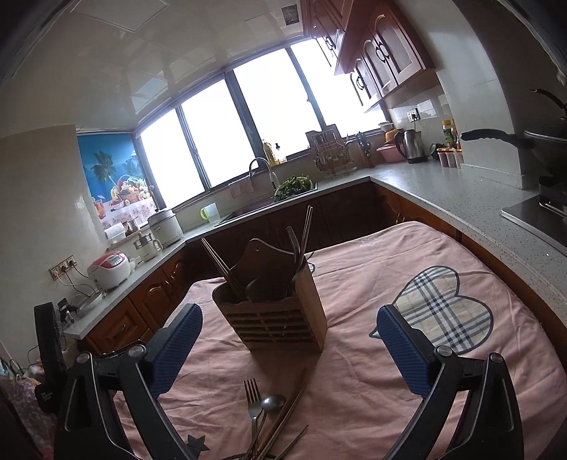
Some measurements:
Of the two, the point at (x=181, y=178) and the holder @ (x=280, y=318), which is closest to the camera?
the holder @ (x=280, y=318)
